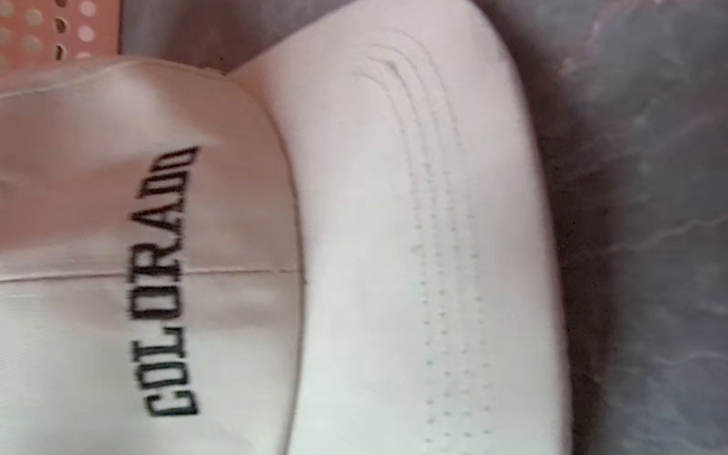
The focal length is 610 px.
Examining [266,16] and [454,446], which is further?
[266,16]

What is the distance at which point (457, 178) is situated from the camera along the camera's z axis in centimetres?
16.1

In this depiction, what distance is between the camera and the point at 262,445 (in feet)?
0.623

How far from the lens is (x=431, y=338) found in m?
0.163

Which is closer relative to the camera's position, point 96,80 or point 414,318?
point 414,318

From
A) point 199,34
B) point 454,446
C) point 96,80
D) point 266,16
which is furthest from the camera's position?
point 199,34

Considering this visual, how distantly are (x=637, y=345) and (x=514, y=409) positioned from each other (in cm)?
3.0

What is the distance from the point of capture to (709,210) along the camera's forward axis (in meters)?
0.138

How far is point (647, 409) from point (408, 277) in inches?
2.33

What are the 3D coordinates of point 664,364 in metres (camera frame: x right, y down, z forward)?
(0.063, 0.026, 0.143)

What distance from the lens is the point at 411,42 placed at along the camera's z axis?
180 millimetres

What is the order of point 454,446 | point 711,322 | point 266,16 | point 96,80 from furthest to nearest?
1. point 266,16
2. point 96,80
3. point 454,446
4. point 711,322

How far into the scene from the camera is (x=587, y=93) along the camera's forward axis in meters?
0.156

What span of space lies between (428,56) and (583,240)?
6.1 cm

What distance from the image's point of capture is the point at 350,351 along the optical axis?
0.179 metres

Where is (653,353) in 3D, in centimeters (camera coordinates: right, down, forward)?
(6.1, 2.4, 14.4)

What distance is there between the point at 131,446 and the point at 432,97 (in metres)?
0.125

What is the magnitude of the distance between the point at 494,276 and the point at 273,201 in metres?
0.073

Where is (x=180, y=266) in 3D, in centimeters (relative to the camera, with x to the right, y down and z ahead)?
(-5.3, 1.0, 17.2)

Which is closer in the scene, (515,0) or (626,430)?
(626,430)

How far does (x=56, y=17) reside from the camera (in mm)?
313

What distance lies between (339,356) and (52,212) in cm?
9.3

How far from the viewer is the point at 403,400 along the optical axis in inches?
6.61
